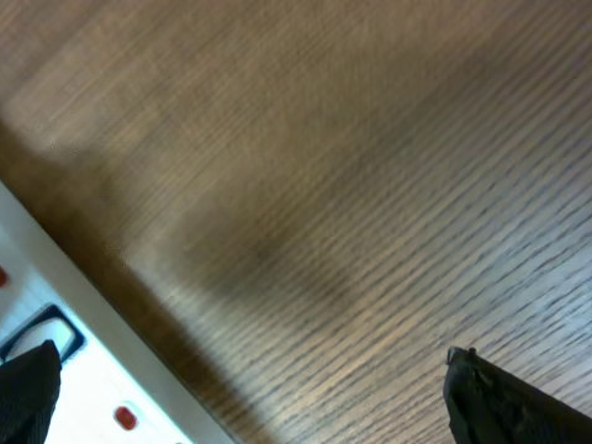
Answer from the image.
Question: In three-dimensional space, how far apart are the spot at pixel (101, 421) and the spot at pixel (419, 396)?
Answer: About 3.8 inches.

Question: In three-dimensional space, how far apart are the spot at pixel (463, 107) and the spot at pixel (406, 242)?
Answer: About 1.6 inches.

Question: In three-dimensional space, how far apart are the spot at pixel (225, 107) and the spot at pixel (281, 83)?
Answer: About 0.7 inches.

